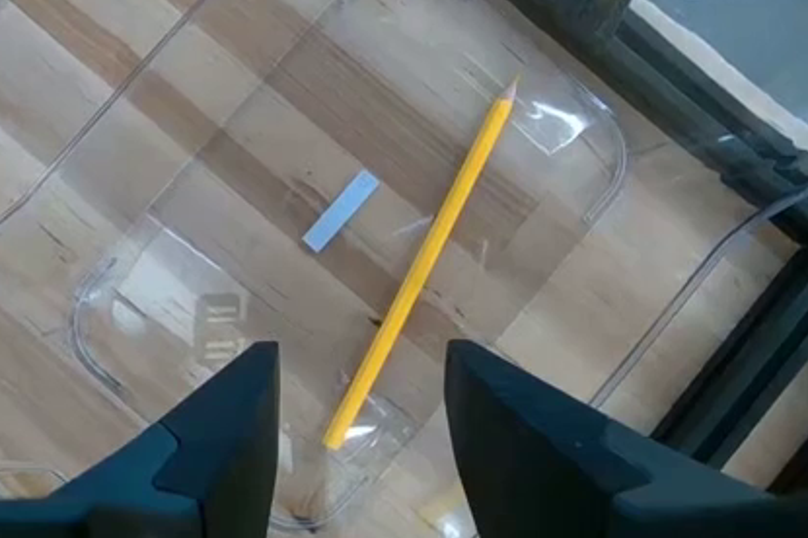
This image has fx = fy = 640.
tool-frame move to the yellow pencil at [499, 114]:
7cm right, then 2cm up, then 18cm forward.
